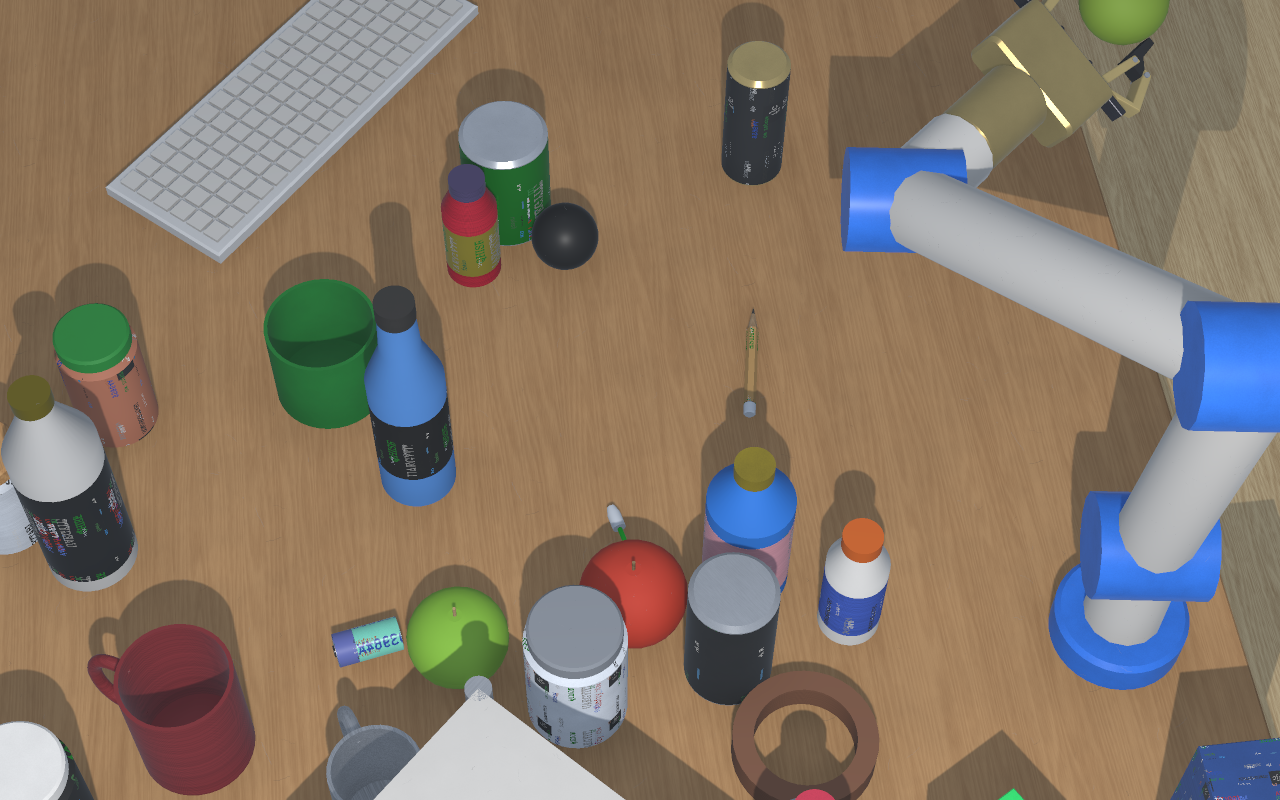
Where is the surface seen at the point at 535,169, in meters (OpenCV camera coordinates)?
(-0.086, -0.190, 1.783)

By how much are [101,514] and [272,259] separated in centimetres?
33.3

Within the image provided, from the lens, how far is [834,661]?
1636mm

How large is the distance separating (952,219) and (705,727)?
420 millimetres

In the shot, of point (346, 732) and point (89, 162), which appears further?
point (89, 162)

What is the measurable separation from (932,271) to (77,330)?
70.8 centimetres

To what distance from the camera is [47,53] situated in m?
1.974

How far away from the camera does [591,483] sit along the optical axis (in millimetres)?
1723

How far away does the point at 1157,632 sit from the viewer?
1613mm

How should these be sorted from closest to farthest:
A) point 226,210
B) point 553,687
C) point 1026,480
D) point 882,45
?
point 553,687 → point 1026,480 → point 226,210 → point 882,45

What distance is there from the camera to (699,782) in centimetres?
158.1

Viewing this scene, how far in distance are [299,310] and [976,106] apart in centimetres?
56.4

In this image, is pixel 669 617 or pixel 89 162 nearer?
pixel 669 617

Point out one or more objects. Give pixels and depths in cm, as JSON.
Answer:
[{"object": "keyboard", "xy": [283, 116], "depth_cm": 191.2}, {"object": "mug", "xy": [321, 340], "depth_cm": 179.3}]

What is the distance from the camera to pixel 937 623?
1.655 m

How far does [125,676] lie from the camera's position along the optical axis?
1522mm

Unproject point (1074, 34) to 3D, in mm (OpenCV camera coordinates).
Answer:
(568, -478, 2826)

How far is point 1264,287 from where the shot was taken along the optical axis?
259.9 centimetres
